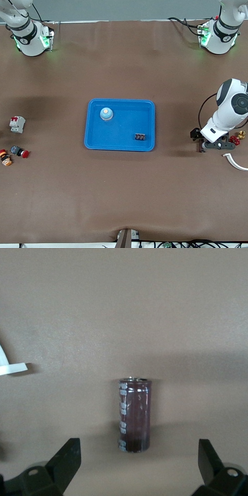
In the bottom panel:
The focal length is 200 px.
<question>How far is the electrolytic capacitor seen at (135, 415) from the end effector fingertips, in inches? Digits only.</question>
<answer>1.1</answer>
